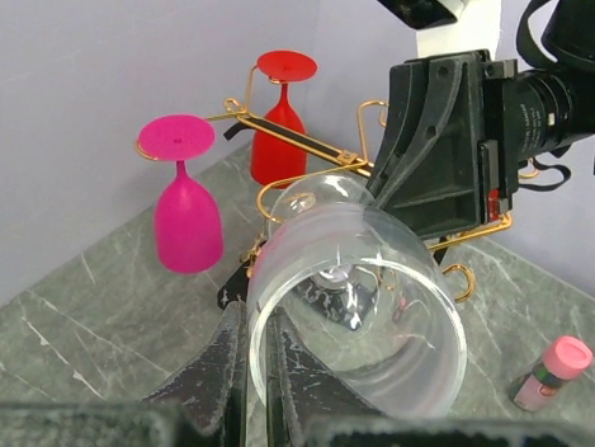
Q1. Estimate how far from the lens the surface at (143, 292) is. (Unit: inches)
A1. 27.6

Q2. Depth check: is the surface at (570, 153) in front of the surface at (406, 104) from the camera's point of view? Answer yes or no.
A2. no

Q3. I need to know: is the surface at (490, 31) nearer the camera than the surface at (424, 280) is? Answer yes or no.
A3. no

